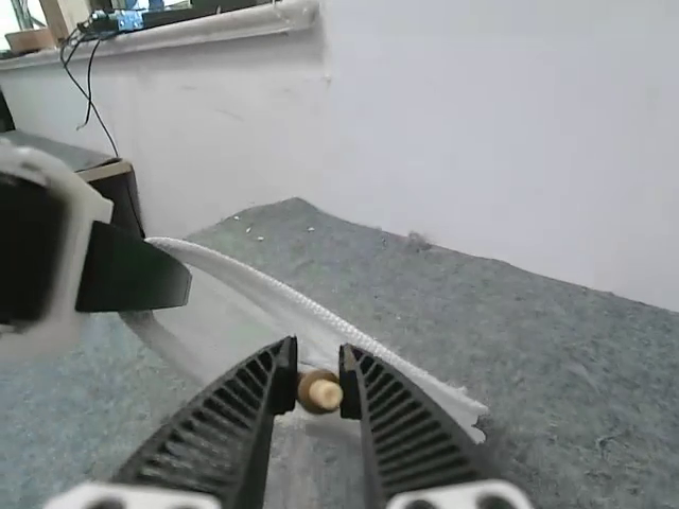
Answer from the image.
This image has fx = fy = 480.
The depth of pixel (550, 89) is forty-six centimetres.
From the viewpoint of this photo, pixel (415, 467) is nine centimetres away.
The distance from the camera to pixel (261, 366) is twelve centimetres.
